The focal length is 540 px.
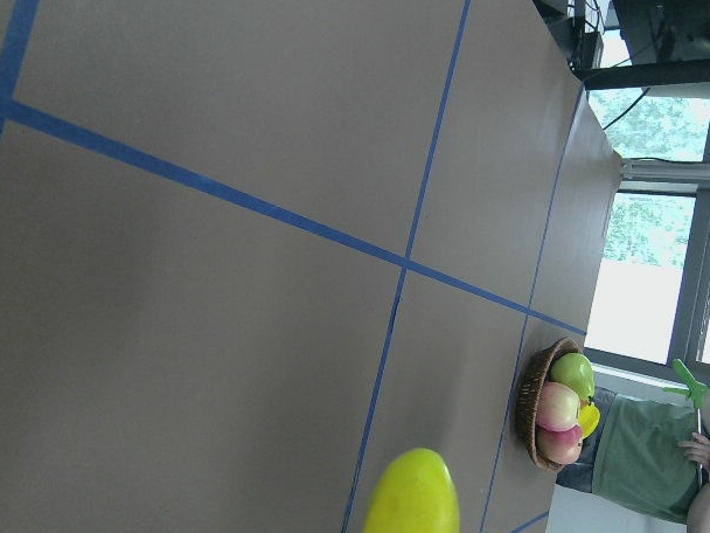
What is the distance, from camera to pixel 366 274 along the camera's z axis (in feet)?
1.718

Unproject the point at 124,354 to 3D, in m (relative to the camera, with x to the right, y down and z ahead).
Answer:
(-0.143, 0.055, 0.337)

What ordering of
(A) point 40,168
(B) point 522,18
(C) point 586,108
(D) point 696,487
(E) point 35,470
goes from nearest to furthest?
(A) point 40,168 → (E) point 35,470 → (B) point 522,18 → (C) point 586,108 → (D) point 696,487

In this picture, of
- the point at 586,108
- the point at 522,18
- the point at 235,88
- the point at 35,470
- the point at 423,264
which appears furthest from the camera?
the point at 586,108

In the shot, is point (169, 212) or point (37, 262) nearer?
point (37, 262)

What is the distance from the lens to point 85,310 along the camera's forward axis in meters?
0.314

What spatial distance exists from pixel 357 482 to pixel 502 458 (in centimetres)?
42.2

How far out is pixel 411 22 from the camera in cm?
52.3

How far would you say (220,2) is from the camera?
354 millimetres

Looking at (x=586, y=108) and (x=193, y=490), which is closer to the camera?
(x=193, y=490)

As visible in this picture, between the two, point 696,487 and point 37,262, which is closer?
point 37,262

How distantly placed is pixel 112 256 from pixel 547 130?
70.8 centimetres

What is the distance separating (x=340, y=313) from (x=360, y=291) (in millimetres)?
33

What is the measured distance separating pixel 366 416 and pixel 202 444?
206 mm

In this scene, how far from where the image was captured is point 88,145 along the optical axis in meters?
0.301

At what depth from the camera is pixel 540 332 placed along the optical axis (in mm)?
953

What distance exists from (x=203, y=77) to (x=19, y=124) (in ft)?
0.388

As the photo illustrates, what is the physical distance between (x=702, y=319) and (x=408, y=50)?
2350mm

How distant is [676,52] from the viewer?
0.997 meters

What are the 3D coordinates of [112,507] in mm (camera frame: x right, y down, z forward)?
(-155, 154, 345)

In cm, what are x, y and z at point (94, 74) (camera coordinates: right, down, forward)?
(-14.3, -10.6, 29.8)

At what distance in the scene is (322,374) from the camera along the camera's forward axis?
49.4 cm

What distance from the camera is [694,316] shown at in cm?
233.4
